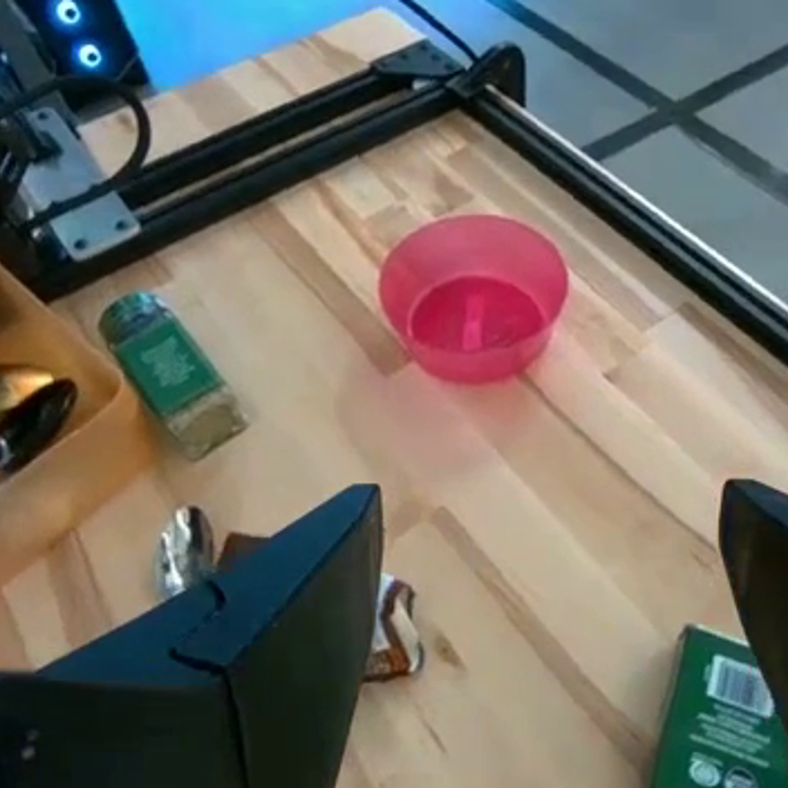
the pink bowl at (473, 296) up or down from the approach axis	Down.
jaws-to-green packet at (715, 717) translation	86 mm to the right; 190 mm down; 156 mm forward.
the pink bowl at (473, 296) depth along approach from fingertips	398 mm.
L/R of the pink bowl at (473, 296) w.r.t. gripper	Left.
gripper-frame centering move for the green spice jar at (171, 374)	199 mm to the left; 79 mm down.
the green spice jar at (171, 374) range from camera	419 mm.
